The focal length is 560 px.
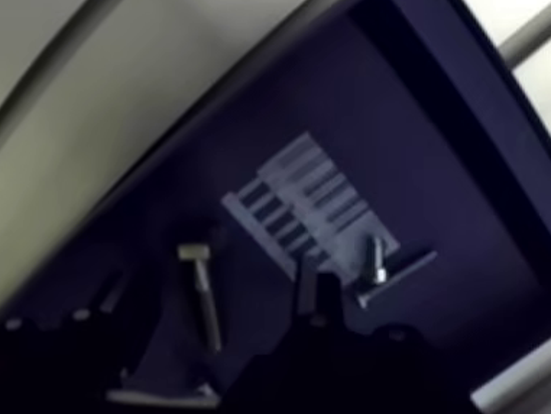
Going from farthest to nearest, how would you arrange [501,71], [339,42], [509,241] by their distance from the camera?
[509,241] → [339,42] → [501,71]

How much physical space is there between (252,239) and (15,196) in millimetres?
89

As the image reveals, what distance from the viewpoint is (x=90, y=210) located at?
0.615 ft

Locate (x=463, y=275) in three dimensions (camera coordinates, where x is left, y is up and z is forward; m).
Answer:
(-0.065, -0.024, 0.183)

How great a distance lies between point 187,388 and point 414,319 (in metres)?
0.091

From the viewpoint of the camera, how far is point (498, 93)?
0.456 feet

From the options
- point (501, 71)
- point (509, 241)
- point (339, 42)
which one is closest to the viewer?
point (501, 71)

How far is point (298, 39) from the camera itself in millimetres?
136

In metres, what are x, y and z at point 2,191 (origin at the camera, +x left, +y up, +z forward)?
(0.101, 0.006, 0.187)

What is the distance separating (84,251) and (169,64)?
0.231ft

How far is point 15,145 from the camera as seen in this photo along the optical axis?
0.180 metres

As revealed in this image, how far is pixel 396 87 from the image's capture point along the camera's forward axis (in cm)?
16.1

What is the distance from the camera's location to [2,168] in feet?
0.601

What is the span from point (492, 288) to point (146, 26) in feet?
0.481

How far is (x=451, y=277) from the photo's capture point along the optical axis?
0.604 feet

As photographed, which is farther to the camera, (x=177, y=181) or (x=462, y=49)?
(x=177, y=181)

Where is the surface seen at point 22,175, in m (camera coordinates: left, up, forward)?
(0.091, 0.012, 0.184)

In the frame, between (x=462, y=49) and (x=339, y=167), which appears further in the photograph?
(x=339, y=167)

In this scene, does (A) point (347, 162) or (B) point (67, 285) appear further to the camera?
(B) point (67, 285)

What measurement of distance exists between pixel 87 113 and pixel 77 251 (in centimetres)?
4.8

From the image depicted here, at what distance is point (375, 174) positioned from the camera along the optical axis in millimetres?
172

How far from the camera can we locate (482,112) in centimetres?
14.2

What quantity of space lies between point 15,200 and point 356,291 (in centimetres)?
12.7
